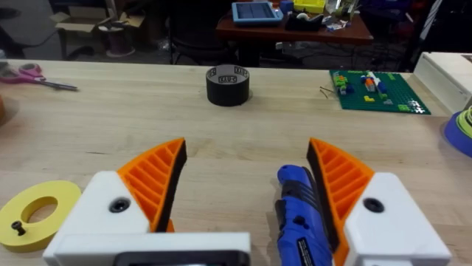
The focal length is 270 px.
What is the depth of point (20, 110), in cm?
49.5
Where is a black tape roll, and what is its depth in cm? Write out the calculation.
Position in the image: (226, 83)
Opposite edges: (206, 85), (248, 85)
Span in the image = 248 - 206 = 42 px
Physical span: about 7.8 cm
Distance from the camera = focal length * physical span / span in the image = 270 * 7.8 / 42 = 50.1 cm
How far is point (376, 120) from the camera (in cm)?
47.5
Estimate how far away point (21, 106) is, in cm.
50.6
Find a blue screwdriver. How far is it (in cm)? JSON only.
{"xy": [299, 214], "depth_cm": 28.3}
